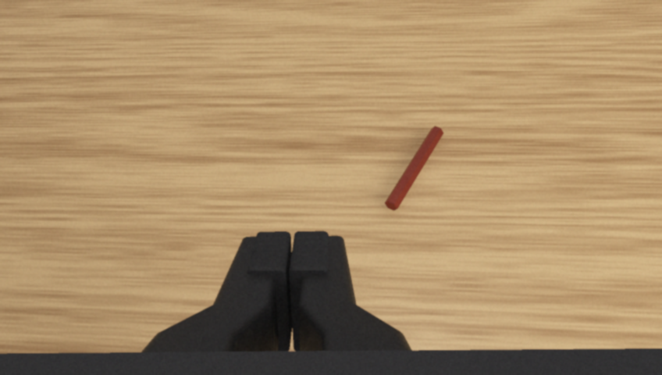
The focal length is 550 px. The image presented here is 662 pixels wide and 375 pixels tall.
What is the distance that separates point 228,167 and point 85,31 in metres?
0.13

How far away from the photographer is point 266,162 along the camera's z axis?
221 mm

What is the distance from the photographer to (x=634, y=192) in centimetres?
19.9

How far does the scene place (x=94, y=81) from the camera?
258mm

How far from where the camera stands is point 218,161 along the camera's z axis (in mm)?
223

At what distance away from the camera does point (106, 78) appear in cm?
25.8

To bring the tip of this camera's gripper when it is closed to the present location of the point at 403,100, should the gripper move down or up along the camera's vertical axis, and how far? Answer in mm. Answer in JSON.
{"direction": "up", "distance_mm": 57}

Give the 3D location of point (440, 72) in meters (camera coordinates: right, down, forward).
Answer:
(0.049, -0.051, 0.243)

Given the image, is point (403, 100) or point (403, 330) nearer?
point (403, 330)

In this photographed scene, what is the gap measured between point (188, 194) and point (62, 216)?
5.0 centimetres

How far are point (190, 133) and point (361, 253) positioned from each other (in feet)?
0.30

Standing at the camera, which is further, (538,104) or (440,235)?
(538,104)

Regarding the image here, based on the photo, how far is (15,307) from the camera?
0.19 meters

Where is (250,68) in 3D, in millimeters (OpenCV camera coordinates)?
(-37, -55, 254)

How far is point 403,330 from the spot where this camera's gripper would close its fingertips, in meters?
0.06

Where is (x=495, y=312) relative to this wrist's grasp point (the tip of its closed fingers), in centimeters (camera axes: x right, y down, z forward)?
(6.2, 2.1, 4.9)

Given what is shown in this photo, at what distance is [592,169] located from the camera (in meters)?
0.21

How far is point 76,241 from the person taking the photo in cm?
20.6

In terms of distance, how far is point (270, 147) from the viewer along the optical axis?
225 mm

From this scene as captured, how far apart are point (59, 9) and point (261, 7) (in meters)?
0.11

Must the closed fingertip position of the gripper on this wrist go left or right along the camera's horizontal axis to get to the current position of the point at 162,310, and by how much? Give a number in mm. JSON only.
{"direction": "left", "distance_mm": 49}

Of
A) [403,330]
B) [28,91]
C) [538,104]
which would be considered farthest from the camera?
[28,91]

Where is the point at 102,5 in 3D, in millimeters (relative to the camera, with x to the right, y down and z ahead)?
(-122, -97, 292)

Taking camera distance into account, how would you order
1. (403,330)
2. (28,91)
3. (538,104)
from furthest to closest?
(28,91) > (538,104) > (403,330)

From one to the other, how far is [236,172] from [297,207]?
31 millimetres

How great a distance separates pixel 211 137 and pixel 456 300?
0.12 metres

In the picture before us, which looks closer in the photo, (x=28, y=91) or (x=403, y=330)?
(x=403, y=330)
